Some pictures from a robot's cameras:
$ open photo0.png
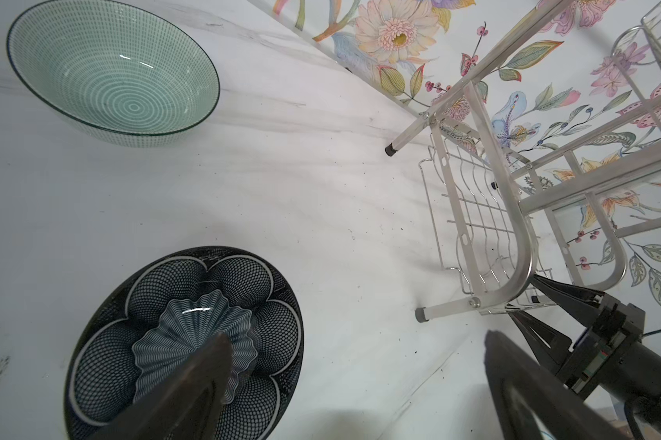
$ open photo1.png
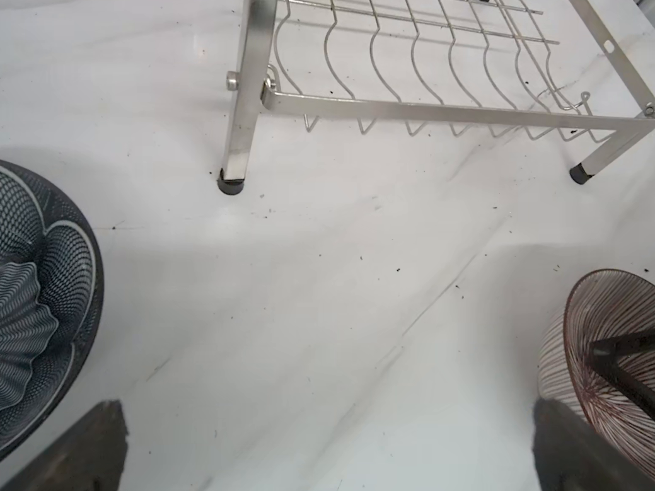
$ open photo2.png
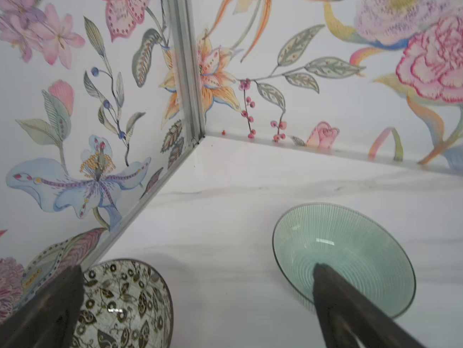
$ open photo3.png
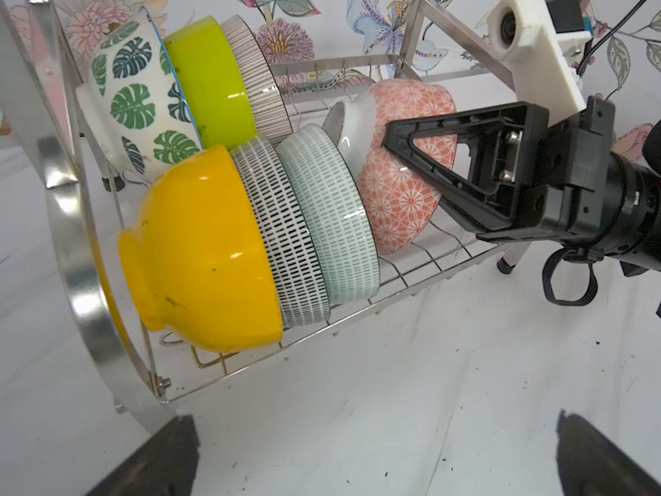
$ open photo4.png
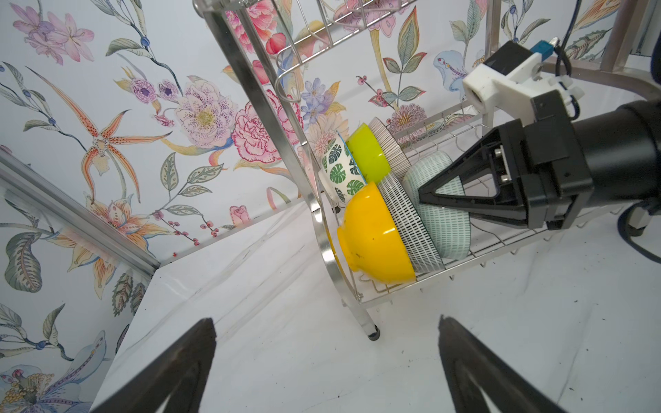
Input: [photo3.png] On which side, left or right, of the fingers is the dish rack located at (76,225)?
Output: left
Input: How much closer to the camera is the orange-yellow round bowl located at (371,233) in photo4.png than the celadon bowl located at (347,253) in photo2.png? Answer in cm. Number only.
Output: 3.4
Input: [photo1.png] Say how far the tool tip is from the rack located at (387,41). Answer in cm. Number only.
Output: 35.2
